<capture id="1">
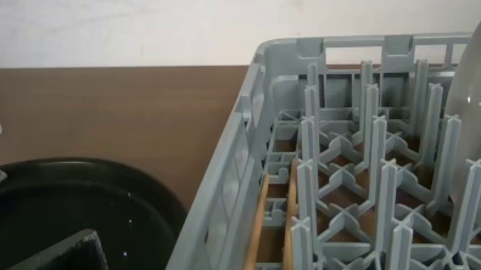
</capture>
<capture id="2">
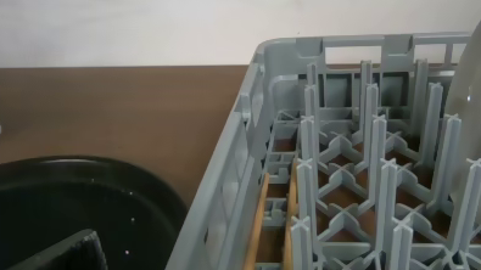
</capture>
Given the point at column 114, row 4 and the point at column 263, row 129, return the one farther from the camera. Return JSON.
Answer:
{"result": "point at column 114, row 4"}
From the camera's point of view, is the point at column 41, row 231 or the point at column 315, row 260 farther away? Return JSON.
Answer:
{"result": "point at column 41, row 231"}
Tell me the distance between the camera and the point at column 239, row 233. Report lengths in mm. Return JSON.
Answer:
{"result_mm": 279}
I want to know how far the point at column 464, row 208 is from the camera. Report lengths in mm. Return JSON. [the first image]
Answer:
{"result_mm": 249}
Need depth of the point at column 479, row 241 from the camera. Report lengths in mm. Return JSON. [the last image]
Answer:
{"result_mm": 274}
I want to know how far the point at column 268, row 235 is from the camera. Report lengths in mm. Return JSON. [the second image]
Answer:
{"result_mm": 318}
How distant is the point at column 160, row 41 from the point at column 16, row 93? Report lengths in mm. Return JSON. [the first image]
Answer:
{"result_mm": 235}
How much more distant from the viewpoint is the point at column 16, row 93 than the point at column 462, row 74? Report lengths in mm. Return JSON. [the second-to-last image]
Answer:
{"result_mm": 328}
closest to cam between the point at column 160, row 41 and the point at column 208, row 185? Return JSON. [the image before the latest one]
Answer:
{"result": "point at column 208, row 185"}
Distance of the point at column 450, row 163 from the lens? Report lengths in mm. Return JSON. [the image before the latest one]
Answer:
{"result_mm": 296}
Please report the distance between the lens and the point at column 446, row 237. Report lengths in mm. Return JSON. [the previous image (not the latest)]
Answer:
{"result_mm": 289}
